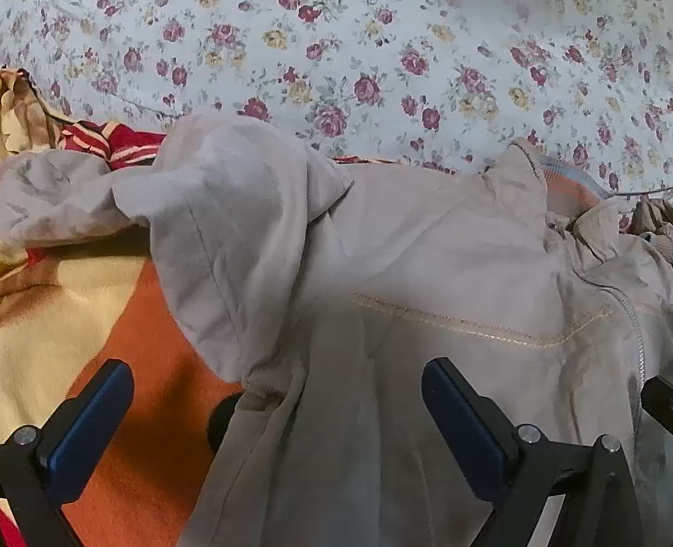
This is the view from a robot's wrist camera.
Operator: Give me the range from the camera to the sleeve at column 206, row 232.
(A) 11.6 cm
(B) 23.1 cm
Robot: (A) 11.6 cm
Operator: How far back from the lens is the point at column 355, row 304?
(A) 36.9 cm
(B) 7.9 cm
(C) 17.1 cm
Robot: (C) 17.1 cm
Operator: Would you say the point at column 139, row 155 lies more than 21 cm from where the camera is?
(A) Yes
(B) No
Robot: (A) Yes
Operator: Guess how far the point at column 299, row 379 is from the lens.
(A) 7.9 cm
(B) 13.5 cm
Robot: (B) 13.5 cm
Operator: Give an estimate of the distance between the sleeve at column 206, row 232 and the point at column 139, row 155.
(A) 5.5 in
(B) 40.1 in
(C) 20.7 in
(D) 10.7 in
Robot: (D) 10.7 in
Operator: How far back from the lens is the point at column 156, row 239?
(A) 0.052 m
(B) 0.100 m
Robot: (B) 0.100 m
